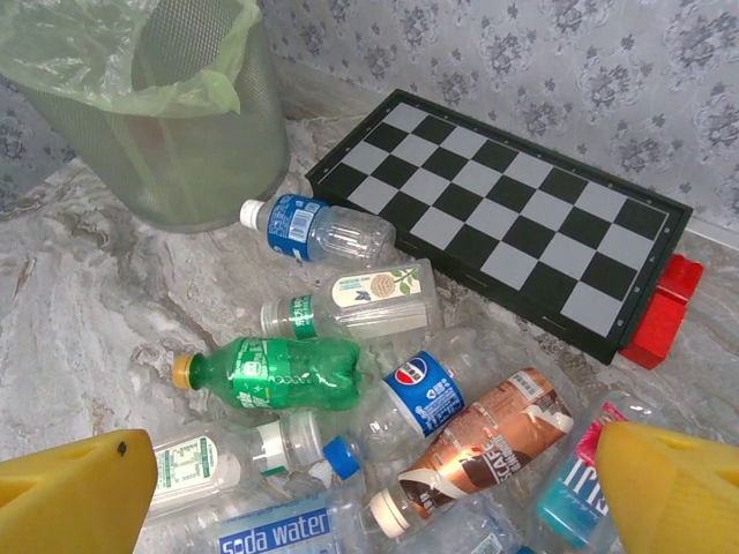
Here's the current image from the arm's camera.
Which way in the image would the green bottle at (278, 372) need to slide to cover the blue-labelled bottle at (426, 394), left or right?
right
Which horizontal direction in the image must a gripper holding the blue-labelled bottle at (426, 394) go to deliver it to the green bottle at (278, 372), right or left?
left
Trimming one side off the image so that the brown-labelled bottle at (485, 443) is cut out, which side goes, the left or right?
right
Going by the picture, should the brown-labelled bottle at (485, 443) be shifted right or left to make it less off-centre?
left
